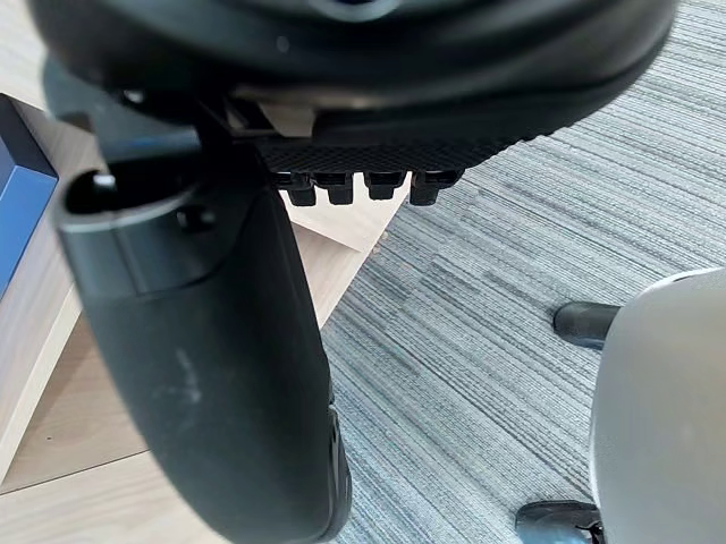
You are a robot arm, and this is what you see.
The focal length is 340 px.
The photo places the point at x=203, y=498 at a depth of 7 cm.
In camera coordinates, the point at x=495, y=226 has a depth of 61 cm.
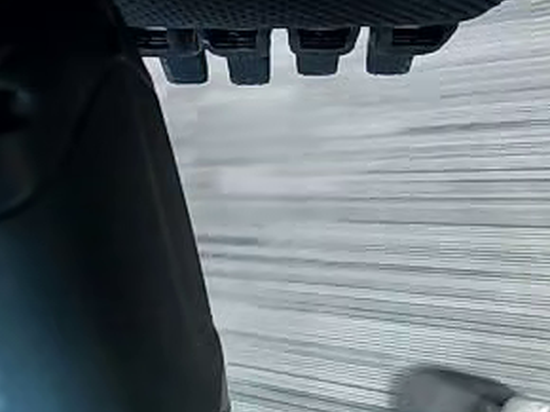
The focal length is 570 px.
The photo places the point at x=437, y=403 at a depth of 57 cm.
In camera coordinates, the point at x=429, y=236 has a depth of 61 cm.
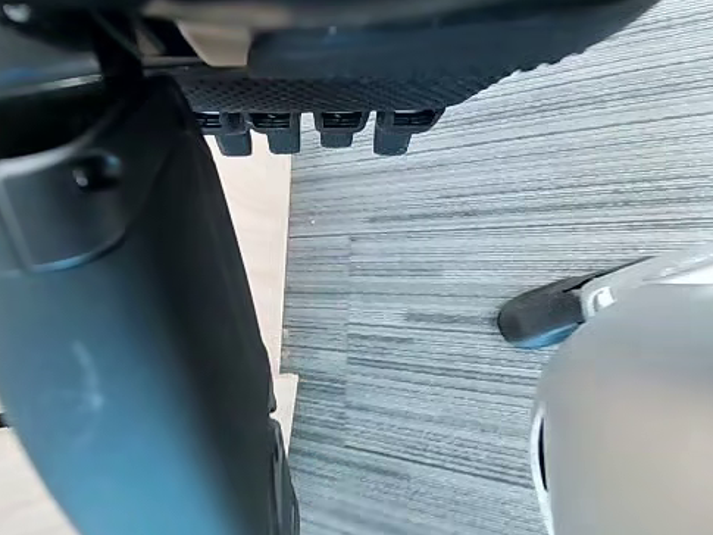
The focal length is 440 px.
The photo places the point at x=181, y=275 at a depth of 6 cm.
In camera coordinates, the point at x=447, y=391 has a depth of 64 cm.
